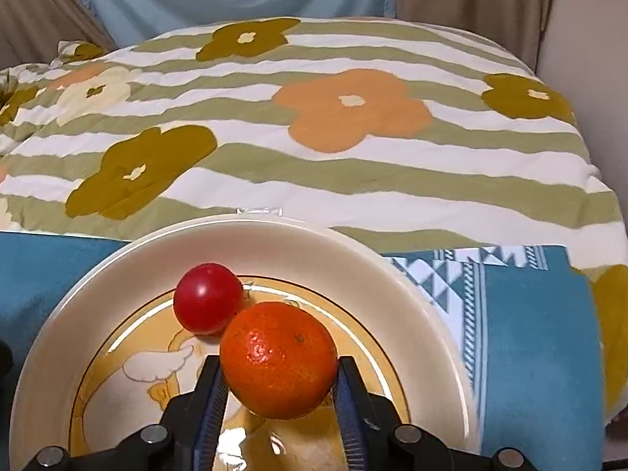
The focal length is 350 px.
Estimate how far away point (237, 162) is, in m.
0.529
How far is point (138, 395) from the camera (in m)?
0.157
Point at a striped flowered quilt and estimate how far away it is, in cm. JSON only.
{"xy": [399, 136], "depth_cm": 51.5}
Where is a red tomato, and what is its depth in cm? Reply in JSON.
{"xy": [208, 294], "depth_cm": 15.2}
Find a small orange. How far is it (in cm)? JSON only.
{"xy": [278, 356], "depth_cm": 10.0}
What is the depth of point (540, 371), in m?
0.129
